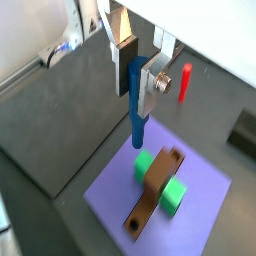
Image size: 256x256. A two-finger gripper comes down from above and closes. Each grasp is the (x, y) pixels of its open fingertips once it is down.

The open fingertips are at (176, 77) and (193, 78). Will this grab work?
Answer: Yes

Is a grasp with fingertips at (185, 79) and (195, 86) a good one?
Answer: No

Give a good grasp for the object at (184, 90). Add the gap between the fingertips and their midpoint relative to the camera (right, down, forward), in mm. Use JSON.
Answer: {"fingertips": [[178, 76], [192, 80]], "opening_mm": 43, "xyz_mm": [182, -115, 472]}

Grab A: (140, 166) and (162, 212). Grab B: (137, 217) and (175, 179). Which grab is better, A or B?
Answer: A

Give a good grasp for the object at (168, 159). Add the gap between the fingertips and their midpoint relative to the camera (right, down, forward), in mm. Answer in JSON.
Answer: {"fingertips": [[145, 170], [180, 214]], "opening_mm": 84, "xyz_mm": [67, 85, 288]}

